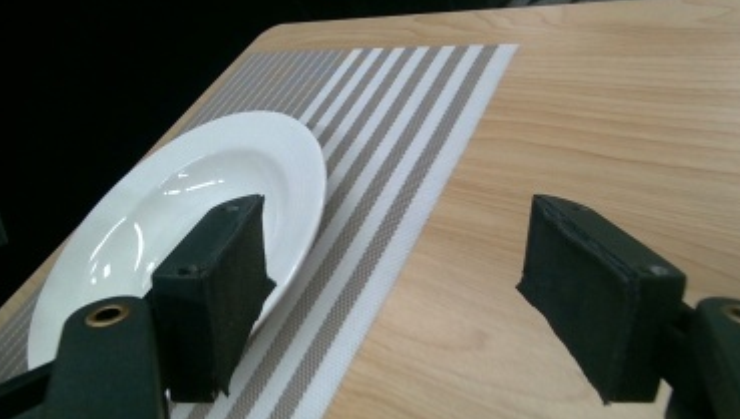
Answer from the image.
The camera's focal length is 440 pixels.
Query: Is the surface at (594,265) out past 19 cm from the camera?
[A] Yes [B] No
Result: B
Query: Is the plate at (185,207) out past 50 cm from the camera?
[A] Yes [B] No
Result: B
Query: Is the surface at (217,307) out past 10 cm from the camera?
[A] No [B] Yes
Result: A
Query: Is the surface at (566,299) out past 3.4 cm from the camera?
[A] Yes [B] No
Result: A
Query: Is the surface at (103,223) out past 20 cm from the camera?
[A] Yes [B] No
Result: A
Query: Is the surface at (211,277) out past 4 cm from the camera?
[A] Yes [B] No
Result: A
